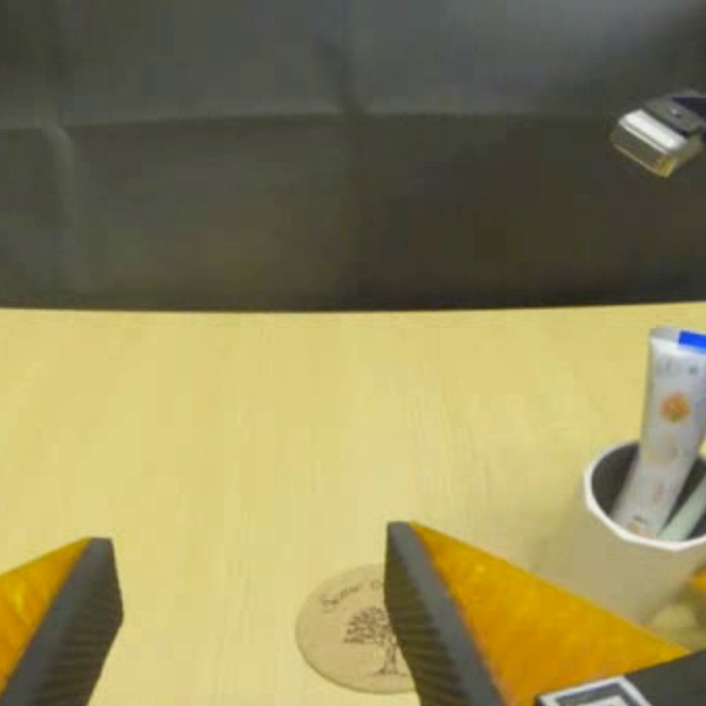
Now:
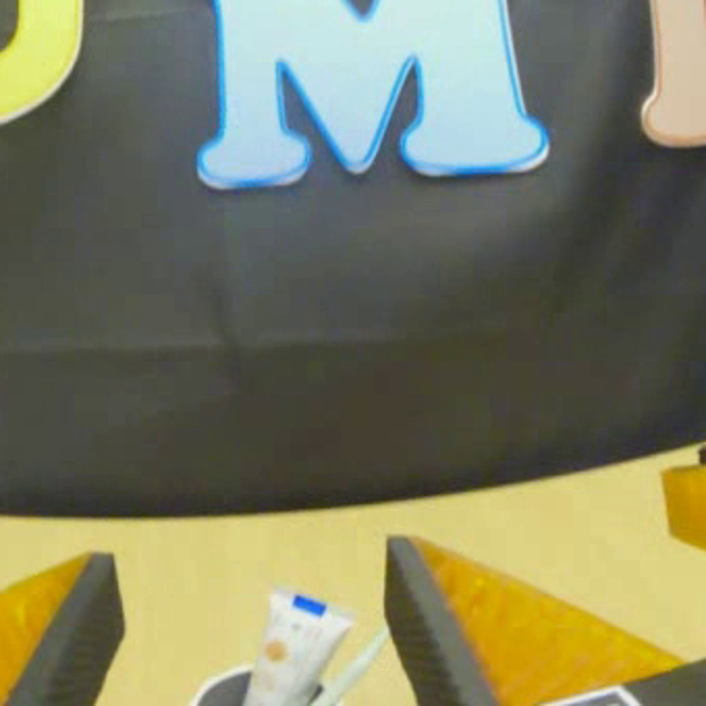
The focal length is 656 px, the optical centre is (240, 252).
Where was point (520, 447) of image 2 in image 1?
[650, 266]
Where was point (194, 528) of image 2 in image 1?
[304, 324]
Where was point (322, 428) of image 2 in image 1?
[449, 223]
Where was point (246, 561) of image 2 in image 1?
[366, 362]
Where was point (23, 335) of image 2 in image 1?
[128, 113]
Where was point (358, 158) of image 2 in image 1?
out of view
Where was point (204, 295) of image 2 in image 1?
[328, 68]
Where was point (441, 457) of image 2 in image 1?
[570, 268]
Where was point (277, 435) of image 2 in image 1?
[399, 227]
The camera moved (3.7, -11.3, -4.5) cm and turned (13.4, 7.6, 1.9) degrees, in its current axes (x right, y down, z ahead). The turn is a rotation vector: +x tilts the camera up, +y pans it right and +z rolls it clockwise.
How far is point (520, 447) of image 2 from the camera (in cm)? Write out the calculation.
Same point in image 1: (650, 266)
Lens distortion: too large to triangulate
Depth ≈ 72.8 cm
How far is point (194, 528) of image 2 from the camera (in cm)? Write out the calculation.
Same point in image 1: (304, 324)
Lens distortion: too large to triangulate
Depth ≈ 61.0 cm
